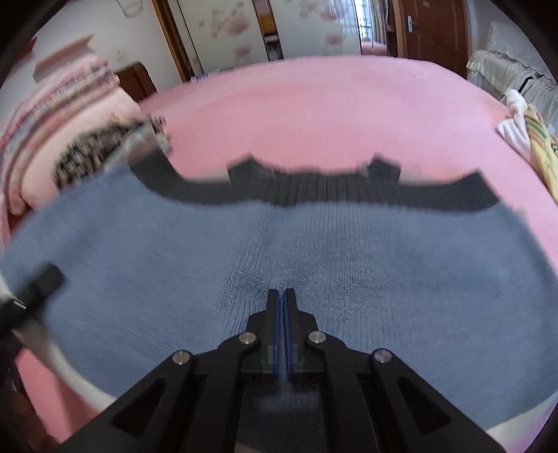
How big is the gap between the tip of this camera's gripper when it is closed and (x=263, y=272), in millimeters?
20

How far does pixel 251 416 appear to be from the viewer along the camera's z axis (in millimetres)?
80

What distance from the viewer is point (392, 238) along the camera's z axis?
5.01 inches

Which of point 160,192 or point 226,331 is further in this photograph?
point 160,192

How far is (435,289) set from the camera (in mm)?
101

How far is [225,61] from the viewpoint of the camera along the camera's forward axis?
1450 mm

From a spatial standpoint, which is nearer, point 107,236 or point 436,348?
point 436,348

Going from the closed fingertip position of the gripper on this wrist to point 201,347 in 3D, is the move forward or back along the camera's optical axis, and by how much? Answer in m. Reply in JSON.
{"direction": "back", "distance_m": 0.019}

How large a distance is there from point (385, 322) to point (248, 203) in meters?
0.133

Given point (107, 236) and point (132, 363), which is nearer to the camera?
point (132, 363)

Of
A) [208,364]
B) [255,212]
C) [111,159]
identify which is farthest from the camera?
[111,159]

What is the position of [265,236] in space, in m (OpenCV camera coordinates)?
(-0.010, -0.002, 0.148)

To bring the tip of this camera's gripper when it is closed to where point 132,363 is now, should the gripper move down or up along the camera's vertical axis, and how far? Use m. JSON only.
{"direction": "down", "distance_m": 0.051}

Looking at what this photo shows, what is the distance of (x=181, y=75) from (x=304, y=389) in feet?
8.329

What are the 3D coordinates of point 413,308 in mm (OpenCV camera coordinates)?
(75, 39, 99)

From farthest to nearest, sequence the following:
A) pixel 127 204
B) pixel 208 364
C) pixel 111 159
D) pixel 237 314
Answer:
1. pixel 111 159
2. pixel 127 204
3. pixel 237 314
4. pixel 208 364

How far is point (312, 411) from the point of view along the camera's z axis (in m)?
0.078

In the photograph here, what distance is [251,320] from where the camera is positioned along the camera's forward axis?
0.093 m

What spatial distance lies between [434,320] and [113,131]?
1.485 ft

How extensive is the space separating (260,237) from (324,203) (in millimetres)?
54

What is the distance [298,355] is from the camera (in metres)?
0.071

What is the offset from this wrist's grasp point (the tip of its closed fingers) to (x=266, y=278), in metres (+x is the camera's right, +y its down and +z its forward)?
(-0.009, -0.013, 0.000)

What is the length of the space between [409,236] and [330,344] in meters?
0.097

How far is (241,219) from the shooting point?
6.45 inches

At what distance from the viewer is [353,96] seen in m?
0.338

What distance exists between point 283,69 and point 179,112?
18.77 inches

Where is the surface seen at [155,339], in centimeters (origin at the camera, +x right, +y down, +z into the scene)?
(-8.4, 6.7, 11.5)
